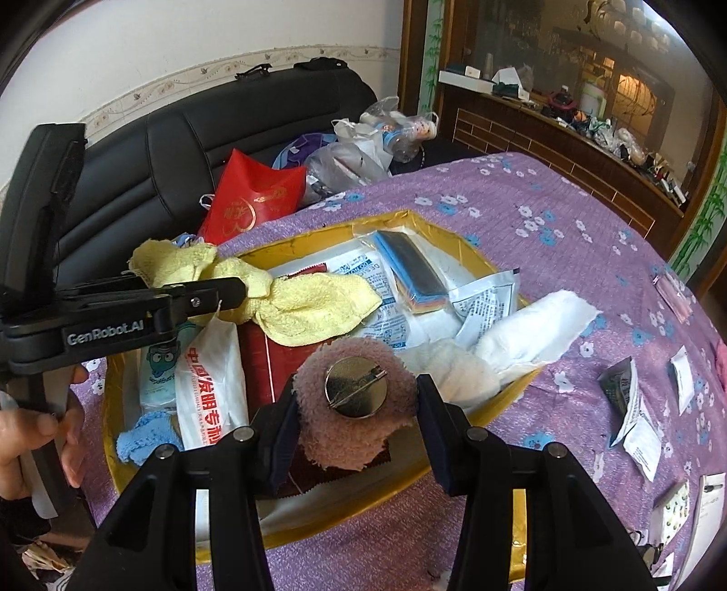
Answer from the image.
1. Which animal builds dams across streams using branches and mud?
The beaver
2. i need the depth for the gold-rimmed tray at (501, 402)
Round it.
14 centimeters
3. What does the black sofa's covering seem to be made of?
Leather or imitation leather
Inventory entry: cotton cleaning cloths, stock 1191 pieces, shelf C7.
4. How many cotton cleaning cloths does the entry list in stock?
1191 pieces
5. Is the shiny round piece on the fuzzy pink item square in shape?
No, the shiny piece is round.
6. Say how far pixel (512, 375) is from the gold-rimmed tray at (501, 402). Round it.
2 centimeters
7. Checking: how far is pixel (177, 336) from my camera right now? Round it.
18 centimeters
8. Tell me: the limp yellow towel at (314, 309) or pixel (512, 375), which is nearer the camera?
pixel (512, 375)
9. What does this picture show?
A hand-held gripper is positioned over a yellow-edged container of packets and cloths, which sits on a purple floral cover near a black sofa.
